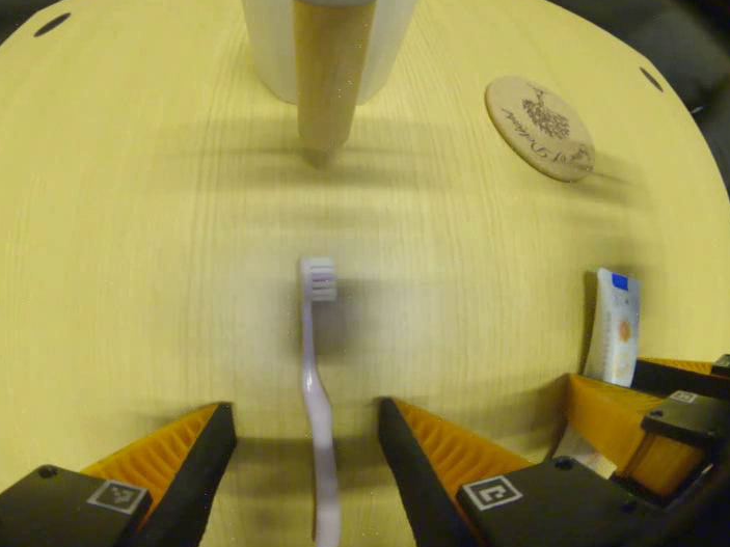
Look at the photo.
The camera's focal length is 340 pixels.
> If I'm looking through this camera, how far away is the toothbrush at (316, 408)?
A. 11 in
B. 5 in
B
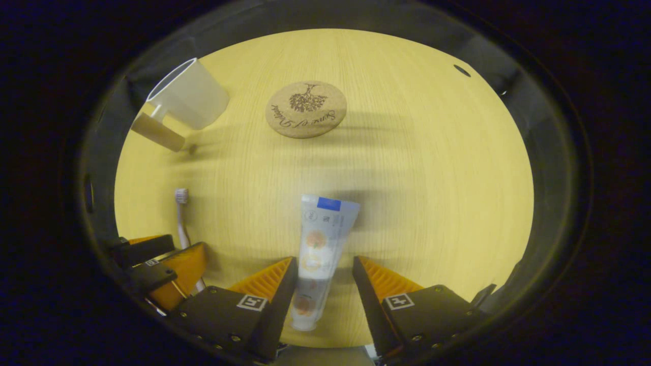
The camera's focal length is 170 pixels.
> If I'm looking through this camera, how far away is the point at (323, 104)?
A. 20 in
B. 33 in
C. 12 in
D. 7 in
D
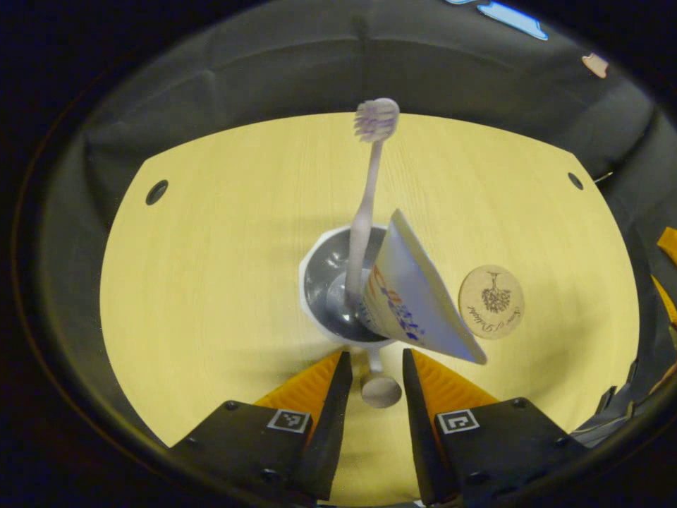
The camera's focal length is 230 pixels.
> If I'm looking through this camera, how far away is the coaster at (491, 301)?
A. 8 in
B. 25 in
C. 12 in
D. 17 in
A
